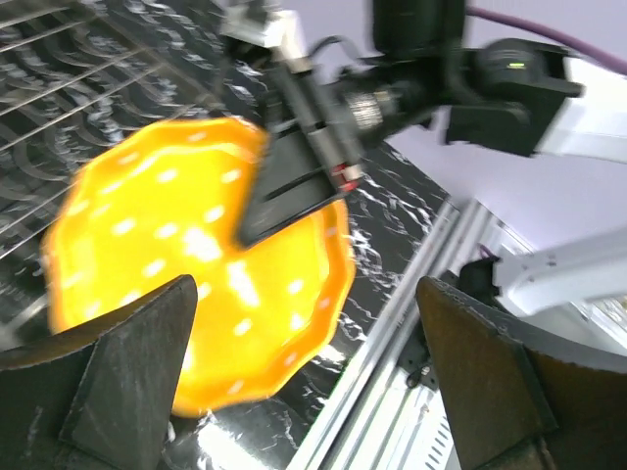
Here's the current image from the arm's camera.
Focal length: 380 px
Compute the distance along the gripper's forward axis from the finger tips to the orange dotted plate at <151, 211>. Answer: 9.9 centimetres from the fingertips.
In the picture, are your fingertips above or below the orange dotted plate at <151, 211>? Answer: The fingertips appear below the orange dotted plate at <151, 211> in the picture.
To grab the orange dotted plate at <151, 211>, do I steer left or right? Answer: For the orange dotted plate at <151, 211>, it's left.
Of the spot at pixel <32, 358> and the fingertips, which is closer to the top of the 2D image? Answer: The fingertips are nearer the top of the 2D image than the spot at pixel <32, 358>.
